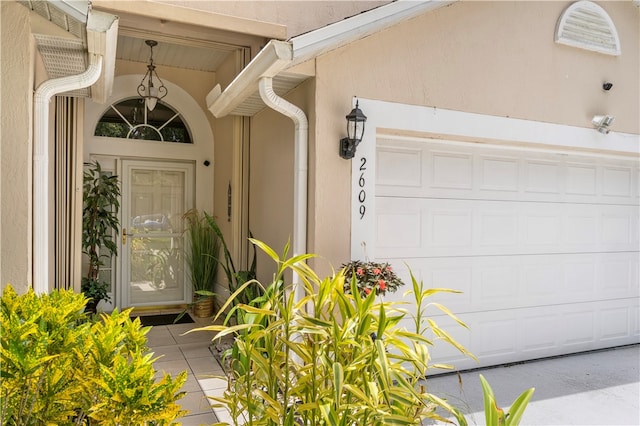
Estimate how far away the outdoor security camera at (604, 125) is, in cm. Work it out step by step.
Edges: (591, 120), (613, 120)
True span: about 24.8 cm
Apparent span = 613 - 591 = 22 px
Focal length: about 460 px
Distance = focal length * true span / apparent span = 460 * 24.8 / 22 = 518.5 cm
